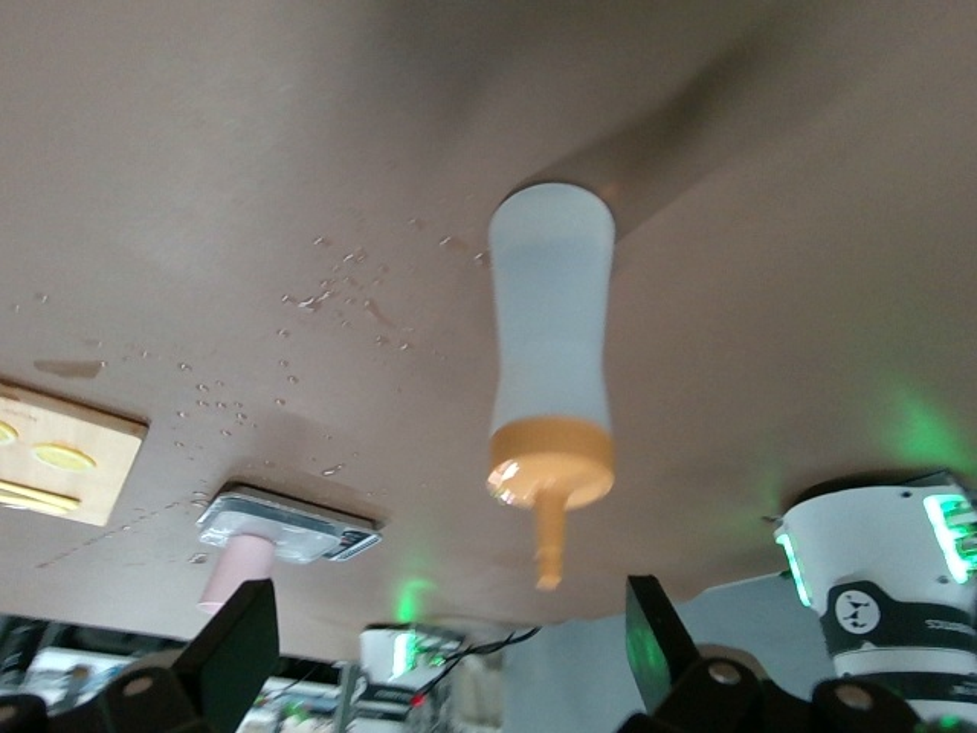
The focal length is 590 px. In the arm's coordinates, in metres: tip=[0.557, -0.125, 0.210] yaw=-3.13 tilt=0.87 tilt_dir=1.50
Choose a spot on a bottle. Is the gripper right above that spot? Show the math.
Bottle: at (551, 232)
Going straight down, the gripper lands at: (506, 118)
Offset right in the picture ≈ 0.026 m
Offset up in the picture ≈ -0.039 m
Picture right, in the arm's axes = (cos(yaw), sin(yaw)) = (cos(-3.13), sin(-3.13)) = (-1.000, -0.012)
Picture up, in the arm's axes = (-sin(yaw), cos(yaw)) = (0.012, -1.000)
Move = offset right × picture right + offset up × picture up = 0.026 × (-1.000, -0.012) + (-0.039) × (0.012, -1.000) = (-0.026, 0.039) m
Goal = tip + move = (0.557, -0.125) + (-0.026, 0.039) = (0.531, -0.086) m
Length of the move = √((-0.026)² + 0.039²) = 0.047 m
Lined up (within 0.02 m)? 0.047 ≥ 0.02, so no
